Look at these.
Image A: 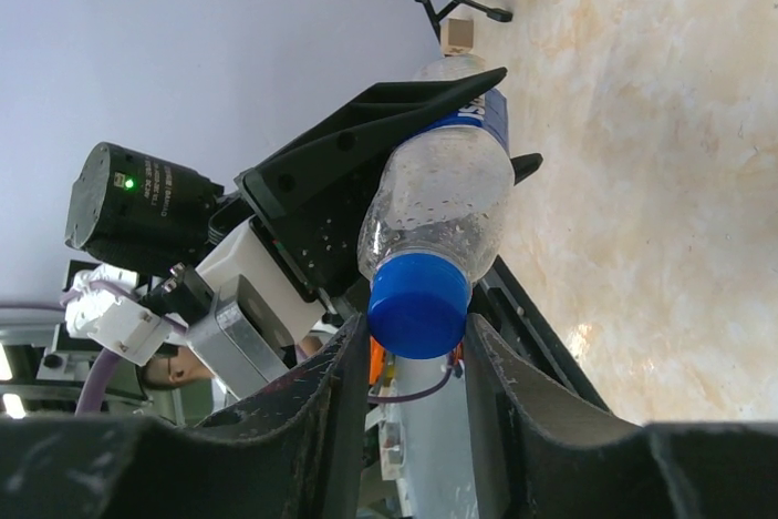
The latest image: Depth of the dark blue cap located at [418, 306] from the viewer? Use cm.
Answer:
13.5 centimetres
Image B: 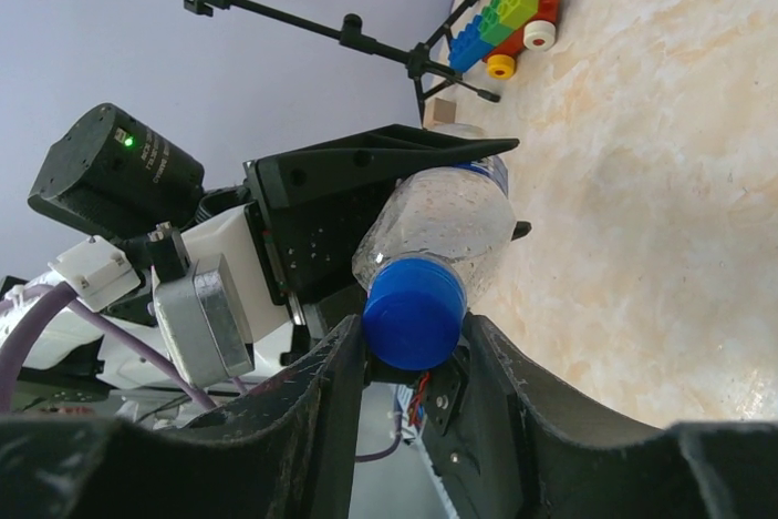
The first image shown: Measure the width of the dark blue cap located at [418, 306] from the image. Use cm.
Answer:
2.8 centimetres
